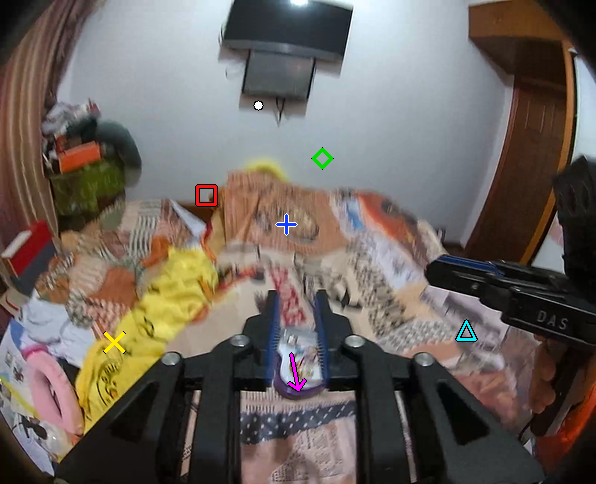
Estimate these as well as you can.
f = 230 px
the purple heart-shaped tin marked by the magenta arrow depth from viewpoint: 229 mm
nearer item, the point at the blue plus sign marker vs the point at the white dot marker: the point at the blue plus sign marker
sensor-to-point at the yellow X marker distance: 348 mm
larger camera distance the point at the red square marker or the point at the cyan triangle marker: the point at the red square marker
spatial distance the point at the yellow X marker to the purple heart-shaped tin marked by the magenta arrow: 434 mm
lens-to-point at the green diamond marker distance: 1464 mm
